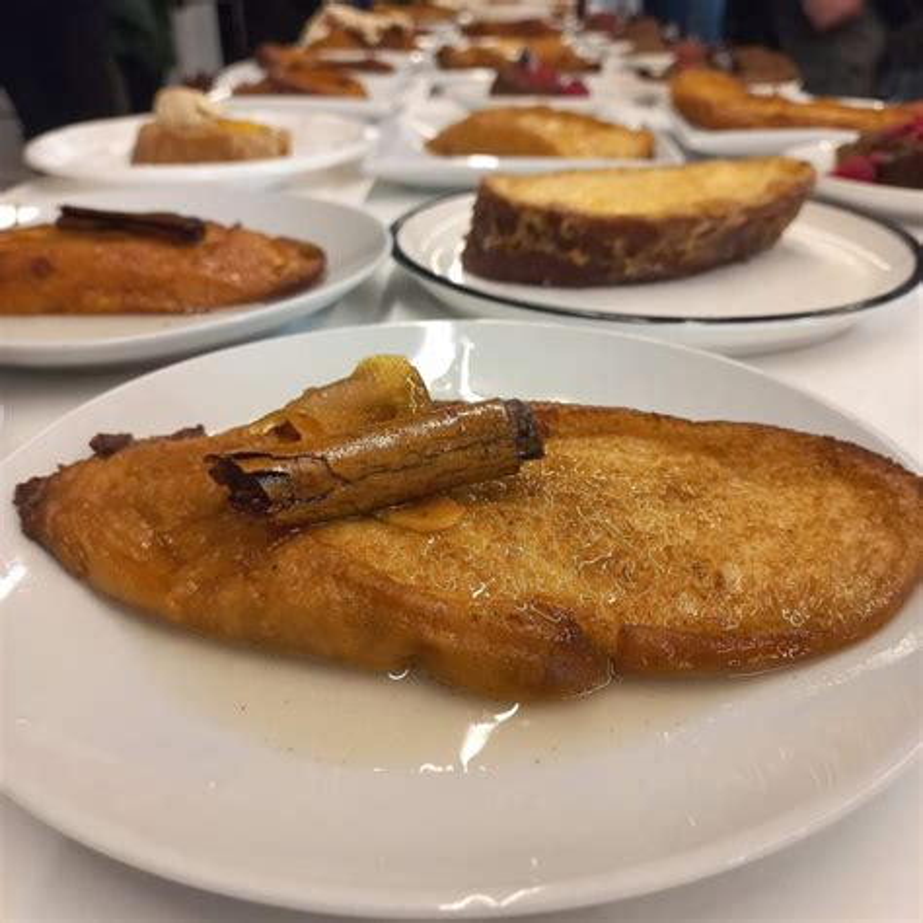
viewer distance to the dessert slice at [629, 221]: 51.4 cm
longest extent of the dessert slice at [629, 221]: 12.7 cm
